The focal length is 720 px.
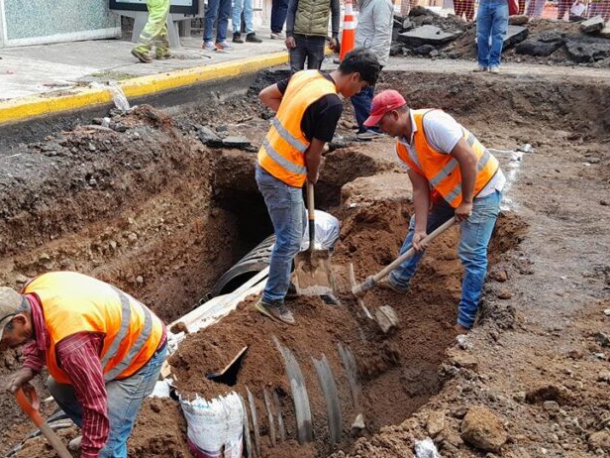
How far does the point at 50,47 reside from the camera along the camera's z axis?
9969 millimetres

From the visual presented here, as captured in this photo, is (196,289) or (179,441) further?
(196,289)

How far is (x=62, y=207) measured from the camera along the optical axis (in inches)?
217

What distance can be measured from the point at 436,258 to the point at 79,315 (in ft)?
12.6

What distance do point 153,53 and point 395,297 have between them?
5.77 metres

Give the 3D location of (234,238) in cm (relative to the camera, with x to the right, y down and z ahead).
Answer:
(-83, 11, 840)

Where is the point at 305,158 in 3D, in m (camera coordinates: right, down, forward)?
(0.00, -0.48, 4.95)

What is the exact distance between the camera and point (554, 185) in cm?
786

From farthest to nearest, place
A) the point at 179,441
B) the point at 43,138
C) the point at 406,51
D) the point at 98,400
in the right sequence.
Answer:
the point at 406,51, the point at 43,138, the point at 179,441, the point at 98,400

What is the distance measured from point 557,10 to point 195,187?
17.9 meters

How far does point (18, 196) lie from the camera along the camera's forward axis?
5099mm

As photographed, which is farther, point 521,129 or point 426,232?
point 521,129

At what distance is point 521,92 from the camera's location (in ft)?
35.7

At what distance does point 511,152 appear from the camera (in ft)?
30.5

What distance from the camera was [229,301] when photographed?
5.70 m

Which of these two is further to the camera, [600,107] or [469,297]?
[600,107]

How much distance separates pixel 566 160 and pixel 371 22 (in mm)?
2940

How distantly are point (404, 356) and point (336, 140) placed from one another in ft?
13.4

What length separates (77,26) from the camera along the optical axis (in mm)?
10801

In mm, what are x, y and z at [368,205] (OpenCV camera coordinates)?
(581, -213, 6708)

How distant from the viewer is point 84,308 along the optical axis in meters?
2.96

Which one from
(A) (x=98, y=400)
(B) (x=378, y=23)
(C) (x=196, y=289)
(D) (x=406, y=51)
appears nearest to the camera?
(A) (x=98, y=400)

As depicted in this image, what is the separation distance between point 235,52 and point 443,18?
6321mm
